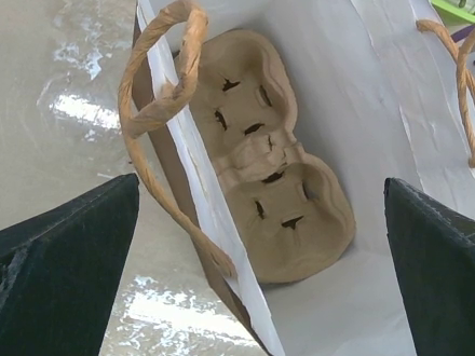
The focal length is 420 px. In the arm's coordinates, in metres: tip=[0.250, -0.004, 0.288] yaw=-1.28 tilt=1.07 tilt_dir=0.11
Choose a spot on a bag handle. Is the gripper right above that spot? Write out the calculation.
Bag handle: at (184, 10)
Spot straight below the gripper: (180, 195)
Error right in the image ~ -0.034 m
Error up in the image ~ 0.035 m
Image right, in the arm's axes = (cos(yaw), sin(yaw)) = (cos(-1.28), sin(-1.28)) = (0.287, -0.958)
Image up, in the arm's axes = (-sin(yaw), cos(yaw)) = (0.958, 0.287)
Move = error right * image right + error up * image up = -0.034 * (0.287, -0.958) + 0.035 * (0.958, 0.287) = (0.024, 0.043) m
New position = tip + move = (0.250, -0.004) + (0.024, 0.043) = (0.274, 0.039) m
Distance to move = sqrt(0.024**2 + 0.043**2) = 0.049 m
Lined up (within 0.02 m)? 0.049 >= 0.02, so no
